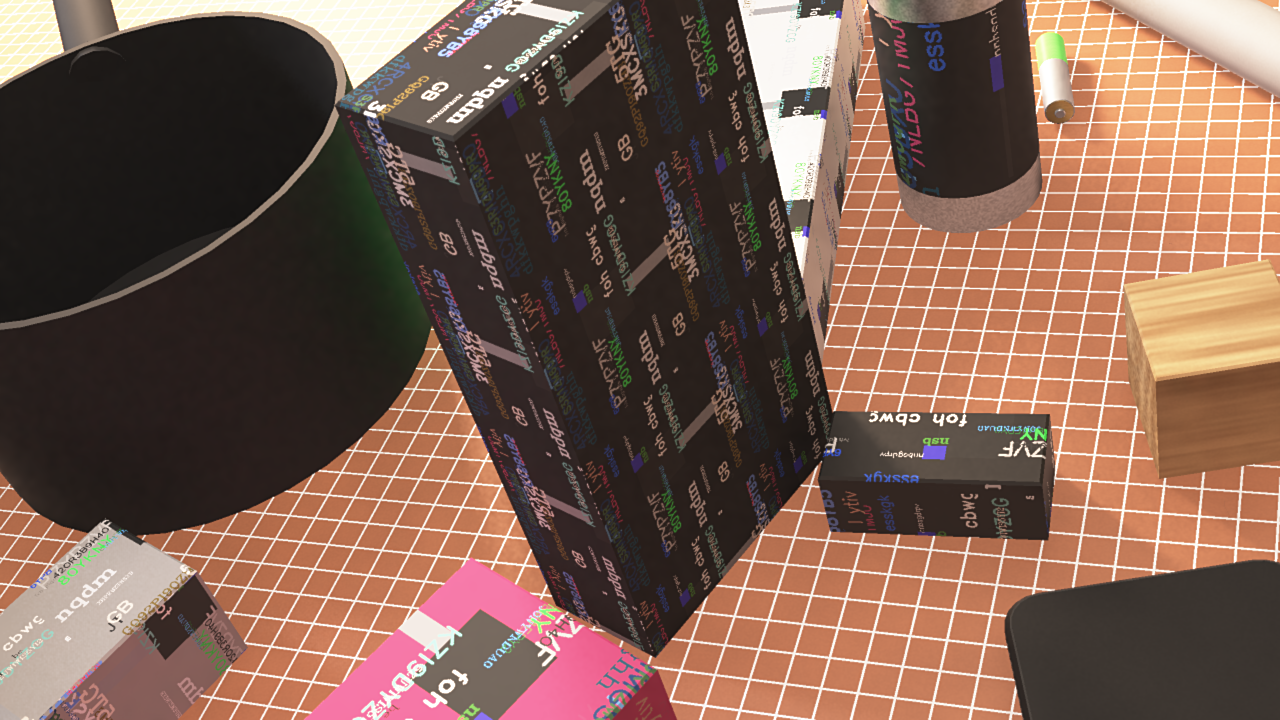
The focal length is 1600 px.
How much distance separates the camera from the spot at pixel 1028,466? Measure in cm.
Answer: 42.6
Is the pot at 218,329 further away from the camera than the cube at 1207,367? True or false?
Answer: true
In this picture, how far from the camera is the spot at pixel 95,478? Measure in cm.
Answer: 50.8
